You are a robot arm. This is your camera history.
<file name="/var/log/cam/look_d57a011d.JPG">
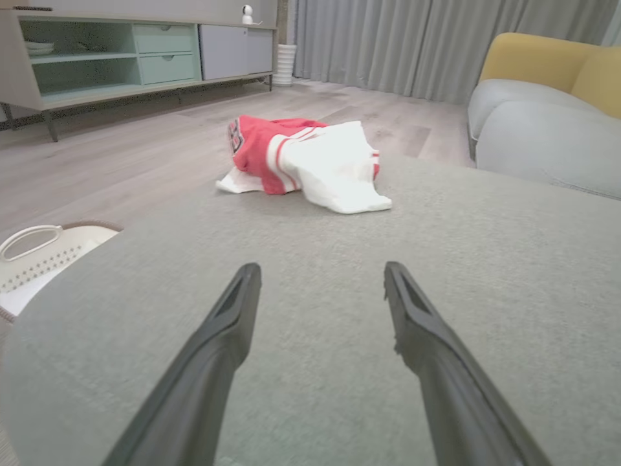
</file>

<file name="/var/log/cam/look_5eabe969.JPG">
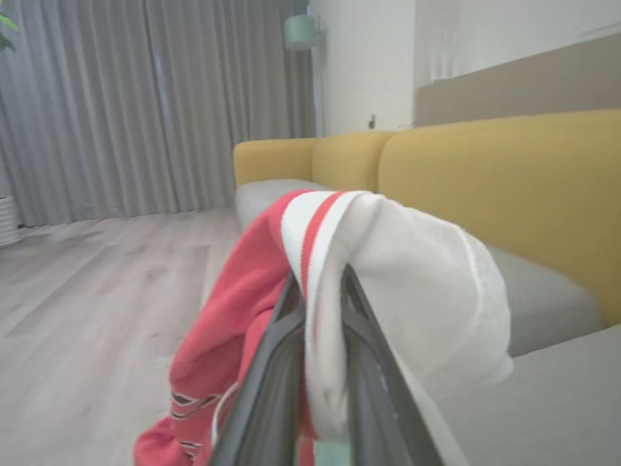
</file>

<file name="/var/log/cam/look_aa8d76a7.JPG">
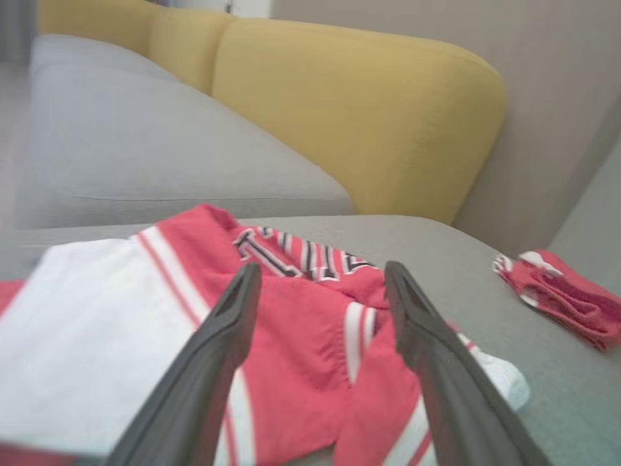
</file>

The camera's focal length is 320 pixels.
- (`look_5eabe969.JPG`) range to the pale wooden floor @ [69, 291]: 155 centimetres.
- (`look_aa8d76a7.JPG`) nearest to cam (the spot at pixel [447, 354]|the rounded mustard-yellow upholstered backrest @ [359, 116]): The spot at pixel [447, 354].
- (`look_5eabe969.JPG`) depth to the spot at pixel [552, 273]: 67 centimetres.
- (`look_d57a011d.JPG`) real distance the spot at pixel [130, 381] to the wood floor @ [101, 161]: 139 centimetres.
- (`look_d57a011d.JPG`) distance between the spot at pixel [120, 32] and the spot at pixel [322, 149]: 184 centimetres.
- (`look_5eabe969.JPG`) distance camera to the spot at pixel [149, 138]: 319 centimetres.
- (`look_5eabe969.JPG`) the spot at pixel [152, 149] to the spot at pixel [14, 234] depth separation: 77 centimetres.
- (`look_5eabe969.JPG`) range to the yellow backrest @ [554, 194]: 69 centimetres.
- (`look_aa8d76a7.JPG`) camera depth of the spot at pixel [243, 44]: 118 centimetres.
